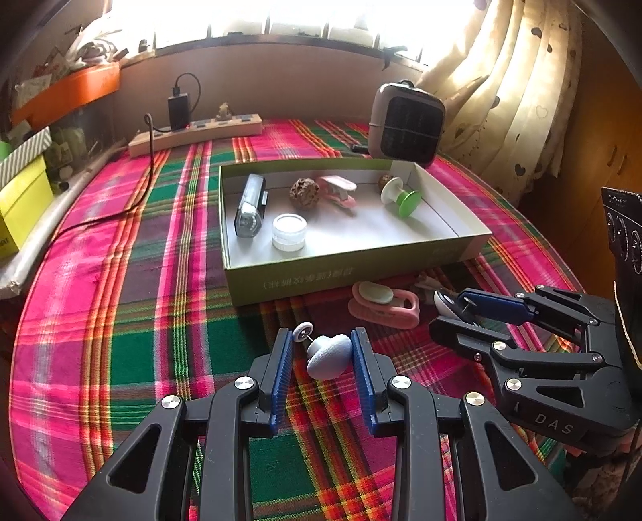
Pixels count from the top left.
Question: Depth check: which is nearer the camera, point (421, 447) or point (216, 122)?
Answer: point (421, 447)

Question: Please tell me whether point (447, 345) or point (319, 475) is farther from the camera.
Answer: point (447, 345)

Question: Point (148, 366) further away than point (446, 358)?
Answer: no

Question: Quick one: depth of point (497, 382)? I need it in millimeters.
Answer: 82 millimetres

